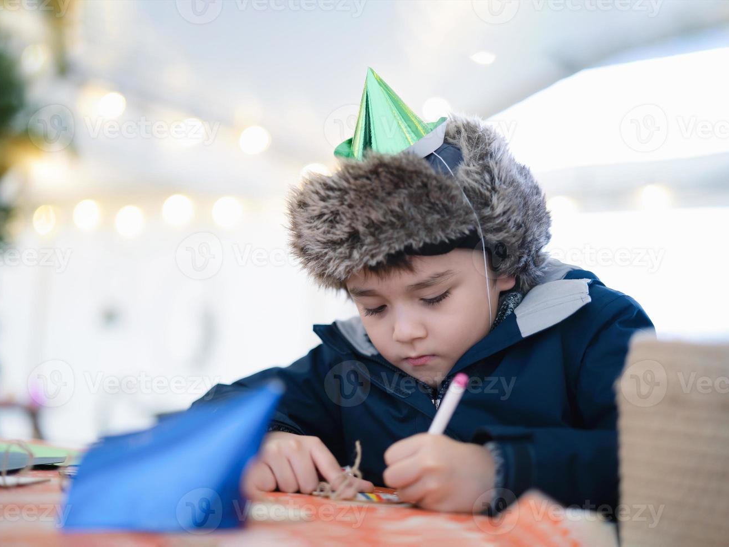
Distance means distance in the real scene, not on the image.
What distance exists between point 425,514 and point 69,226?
2.75m

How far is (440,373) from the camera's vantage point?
3.06 feet

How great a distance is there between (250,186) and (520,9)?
1441 mm

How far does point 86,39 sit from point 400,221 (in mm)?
2040

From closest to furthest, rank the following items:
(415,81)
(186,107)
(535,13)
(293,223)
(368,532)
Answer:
(368,532), (293,223), (535,13), (415,81), (186,107)

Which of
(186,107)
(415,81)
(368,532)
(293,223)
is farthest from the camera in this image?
(186,107)

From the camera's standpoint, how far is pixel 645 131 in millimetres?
1975

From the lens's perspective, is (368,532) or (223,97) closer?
(368,532)

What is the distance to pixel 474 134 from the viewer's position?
39.6 inches

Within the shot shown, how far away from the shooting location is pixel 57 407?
2.70m

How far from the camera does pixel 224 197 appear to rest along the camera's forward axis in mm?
2811

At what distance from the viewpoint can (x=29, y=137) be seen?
7.45 feet

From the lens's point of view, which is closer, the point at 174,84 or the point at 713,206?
the point at 713,206

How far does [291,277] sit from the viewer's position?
284 centimetres

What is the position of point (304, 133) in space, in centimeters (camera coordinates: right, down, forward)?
(-25, -58, 255)

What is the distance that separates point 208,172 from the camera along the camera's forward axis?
9.07 feet

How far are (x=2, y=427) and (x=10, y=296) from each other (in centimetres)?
56

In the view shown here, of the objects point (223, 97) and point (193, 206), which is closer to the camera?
point (223, 97)

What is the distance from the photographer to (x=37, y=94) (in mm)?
2246

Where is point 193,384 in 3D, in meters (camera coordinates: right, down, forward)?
(-0.77, 0.51, 2.82)

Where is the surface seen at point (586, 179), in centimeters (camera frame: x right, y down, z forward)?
(78, -33, 215)

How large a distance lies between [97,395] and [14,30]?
1510mm

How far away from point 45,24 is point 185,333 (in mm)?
1348
